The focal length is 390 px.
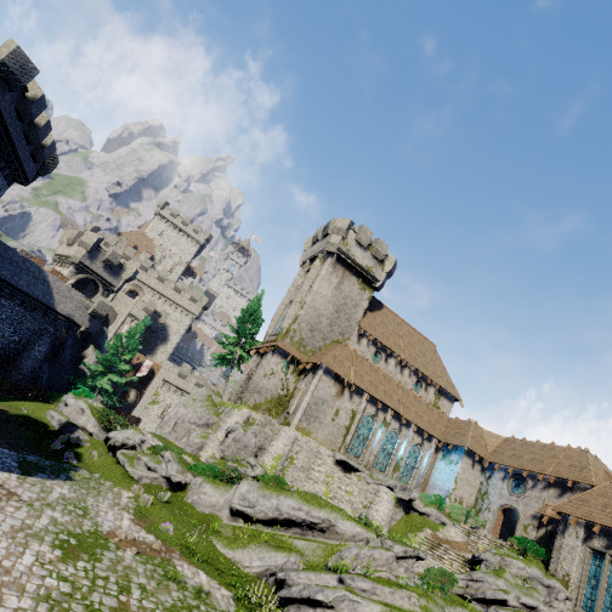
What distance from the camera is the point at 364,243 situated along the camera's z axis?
38.4 metres

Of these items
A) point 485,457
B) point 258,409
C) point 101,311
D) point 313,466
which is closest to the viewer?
point 313,466

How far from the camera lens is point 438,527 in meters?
27.8

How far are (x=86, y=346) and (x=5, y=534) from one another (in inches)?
1358

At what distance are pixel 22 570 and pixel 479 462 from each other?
3498 centimetres

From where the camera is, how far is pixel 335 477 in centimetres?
2921

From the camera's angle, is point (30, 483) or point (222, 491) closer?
point (30, 483)

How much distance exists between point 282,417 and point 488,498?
63.0 ft

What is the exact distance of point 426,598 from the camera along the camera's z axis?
13143mm

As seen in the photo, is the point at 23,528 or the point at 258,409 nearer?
the point at 23,528

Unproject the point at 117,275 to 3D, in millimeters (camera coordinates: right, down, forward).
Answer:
(-21491, -3337, 45139)

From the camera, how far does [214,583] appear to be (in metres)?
13.0

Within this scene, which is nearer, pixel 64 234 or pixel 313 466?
pixel 313 466

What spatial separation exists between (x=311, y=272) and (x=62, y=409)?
23052mm

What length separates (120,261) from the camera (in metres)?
48.1

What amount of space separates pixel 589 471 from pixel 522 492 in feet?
17.2

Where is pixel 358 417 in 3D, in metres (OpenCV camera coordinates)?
(4.50, 9.50, 32.19)

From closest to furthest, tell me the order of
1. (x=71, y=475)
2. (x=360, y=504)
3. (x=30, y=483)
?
(x=30, y=483) → (x=71, y=475) → (x=360, y=504)

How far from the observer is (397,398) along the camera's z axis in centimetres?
3530

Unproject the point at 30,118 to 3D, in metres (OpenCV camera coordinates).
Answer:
(-16.09, -10.87, 23.96)

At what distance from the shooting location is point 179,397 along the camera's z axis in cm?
5731

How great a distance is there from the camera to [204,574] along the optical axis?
13.4 metres

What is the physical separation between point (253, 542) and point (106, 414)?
13.7 meters
